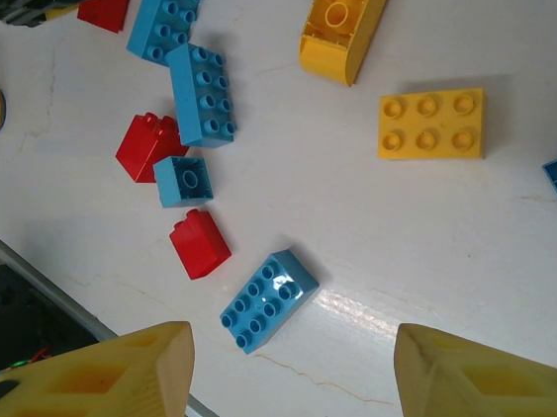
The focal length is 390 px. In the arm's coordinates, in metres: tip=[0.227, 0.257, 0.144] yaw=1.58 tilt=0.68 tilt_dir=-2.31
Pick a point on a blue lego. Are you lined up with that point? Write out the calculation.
Blue lego: at (269, 300)
Where the gripper would land, going straight down: (420, 261)
Offset right in the image ≈ -0.084 m
Offset up in the image ≈ -0.029 m
Image right, in the arm's axes = (cos(yaw), sin(yaw)) = (cos(1.58), sin(1.58)) = (-0.009, 1.000)
Image up, in the arm's axes = (-sin(yaw), cos(yaw)) = (-1.000, -0.009)
Move = offset right × image right + offset up × image up = -0.084 × (-0.009, 1.000) + (-0.029) × (-1.000, -0.009) = (0.030, -0.084) m
Goal = tip + move = (0.227, 0.257) + (0.030, -0.084) = (0.257, 0.173) m
Length of the move = √(0.030² + (-0.084)²) = 0.089 m
Lined up (within 0.02 m)? 0.089 ≥ 0.02, so no
